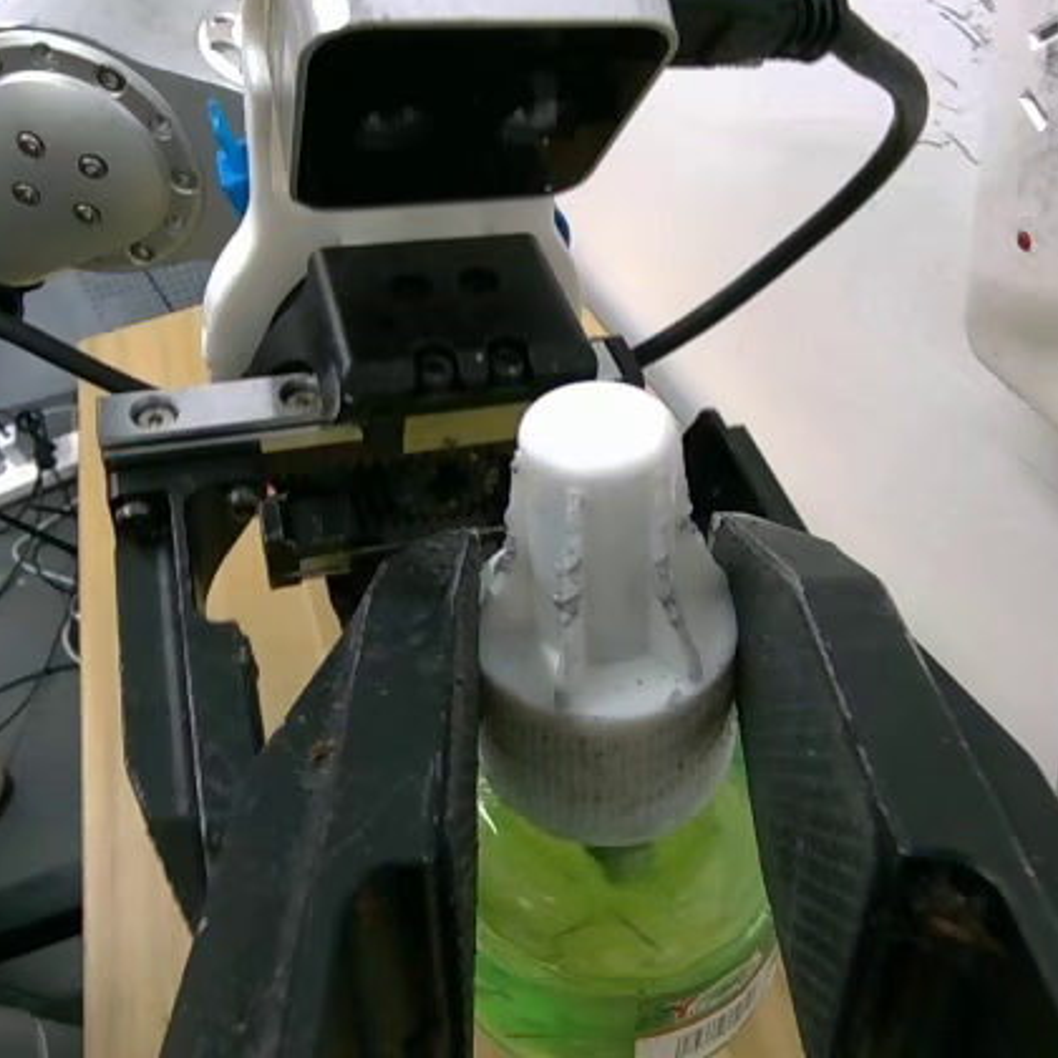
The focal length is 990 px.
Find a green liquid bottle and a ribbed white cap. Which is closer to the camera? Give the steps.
Green liquid bottle: at (618, 950), depth ≈ 11.4 cm
Ribbed white cap: at (605, 603), depth ≈ 8.4 cm
Depths: 8.4 < 11.4
Closer: ribbed white cap
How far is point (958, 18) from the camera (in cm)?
25.5
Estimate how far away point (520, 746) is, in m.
0.09
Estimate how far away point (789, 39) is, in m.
0.15
